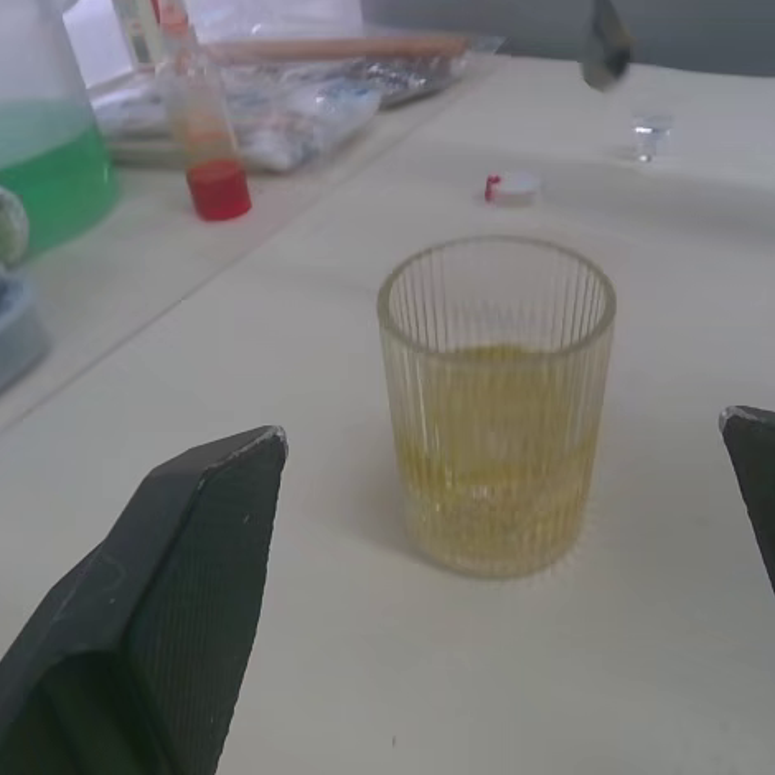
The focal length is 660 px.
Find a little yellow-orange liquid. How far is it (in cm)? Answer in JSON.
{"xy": [495, 465], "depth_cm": 18.6}
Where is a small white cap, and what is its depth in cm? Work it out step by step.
Location: (516, 188)
Opposite edges: (487, 188), (540, 188)
Size in pixels = 540 - 487 = 53 px
Real size ≈ 3.4 cm
Distance from the camera = focal length * real size / size in pixels = 660 * 3.4 / 53 = 42.3 cm
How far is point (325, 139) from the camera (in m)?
0.46
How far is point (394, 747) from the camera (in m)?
0.17
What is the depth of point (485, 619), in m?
0.20
